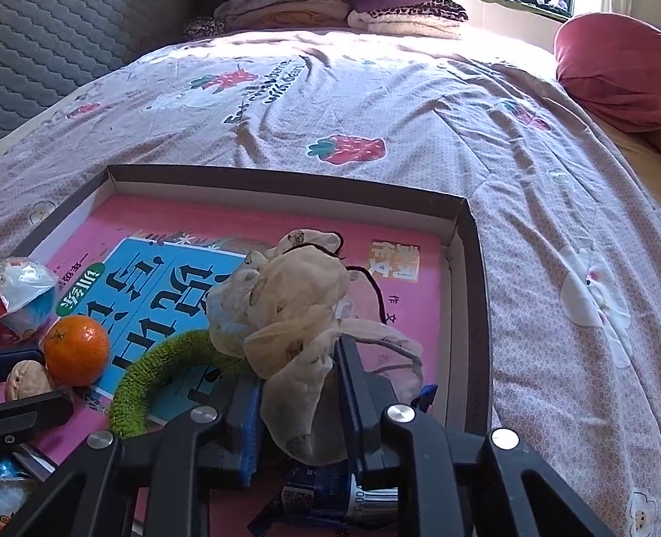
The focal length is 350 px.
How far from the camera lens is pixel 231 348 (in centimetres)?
11.6

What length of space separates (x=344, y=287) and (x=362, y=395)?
4.0 centimetres

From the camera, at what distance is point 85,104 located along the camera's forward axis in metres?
0.46

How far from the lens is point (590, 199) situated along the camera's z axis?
264mm

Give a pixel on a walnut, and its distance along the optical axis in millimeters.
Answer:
[23, 379], 111 millimeters

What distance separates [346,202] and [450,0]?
1099 mm

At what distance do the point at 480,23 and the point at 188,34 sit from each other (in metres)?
2.09

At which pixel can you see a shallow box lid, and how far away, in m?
(469, 260), 0.184 m

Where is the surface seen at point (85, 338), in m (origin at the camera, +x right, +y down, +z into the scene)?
(-0.116, 0.034, 0.132)

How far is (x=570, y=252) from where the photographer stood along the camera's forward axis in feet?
0.69

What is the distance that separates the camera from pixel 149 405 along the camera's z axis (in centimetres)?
13.5

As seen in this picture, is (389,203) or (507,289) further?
(389,203)

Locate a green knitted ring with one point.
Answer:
[156, 373]

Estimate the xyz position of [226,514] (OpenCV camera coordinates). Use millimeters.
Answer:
(-39, 98, 106)

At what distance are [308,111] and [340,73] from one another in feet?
0.50

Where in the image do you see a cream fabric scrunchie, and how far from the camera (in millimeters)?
[292, 316], 106 millimeters

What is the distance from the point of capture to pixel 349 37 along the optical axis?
626mm

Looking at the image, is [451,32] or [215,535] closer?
[215,535]

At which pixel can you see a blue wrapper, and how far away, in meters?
(325, 496), 0.091 meters

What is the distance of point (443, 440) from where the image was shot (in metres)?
0.07

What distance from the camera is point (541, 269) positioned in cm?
20.8

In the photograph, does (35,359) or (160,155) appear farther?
(160,155)
